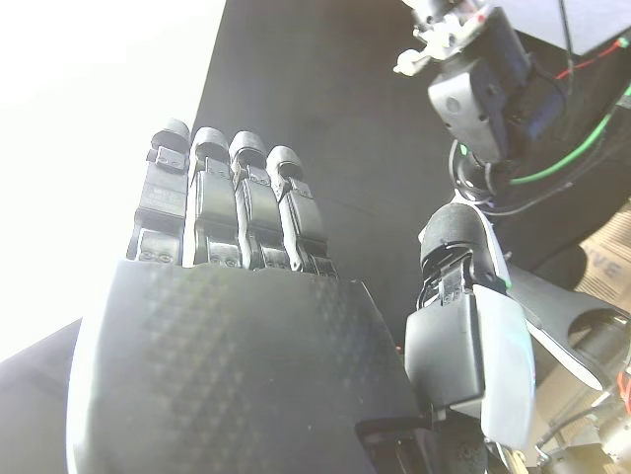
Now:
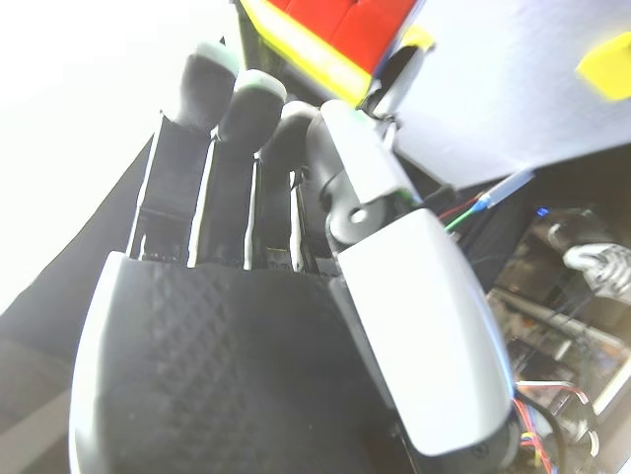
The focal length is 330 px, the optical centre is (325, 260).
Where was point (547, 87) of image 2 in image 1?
out of view
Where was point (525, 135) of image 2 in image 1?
out of view
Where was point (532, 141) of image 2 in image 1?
out of view
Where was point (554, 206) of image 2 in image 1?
out of view
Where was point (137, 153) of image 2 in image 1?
[197, 111]
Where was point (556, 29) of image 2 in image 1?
out of view
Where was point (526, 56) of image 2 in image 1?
out of view
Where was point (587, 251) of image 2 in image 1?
out of view
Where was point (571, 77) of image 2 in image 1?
out of view
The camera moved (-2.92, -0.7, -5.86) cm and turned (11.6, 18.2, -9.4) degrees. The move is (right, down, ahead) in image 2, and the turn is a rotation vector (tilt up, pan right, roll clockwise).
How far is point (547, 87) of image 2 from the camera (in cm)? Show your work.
Match in image 1: out of view, so can't triangulate
Depth: about 39.7 cm
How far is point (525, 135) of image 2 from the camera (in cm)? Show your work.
Match in image 1: out of view, so can't triangulate
Depth: about 51.6 cm
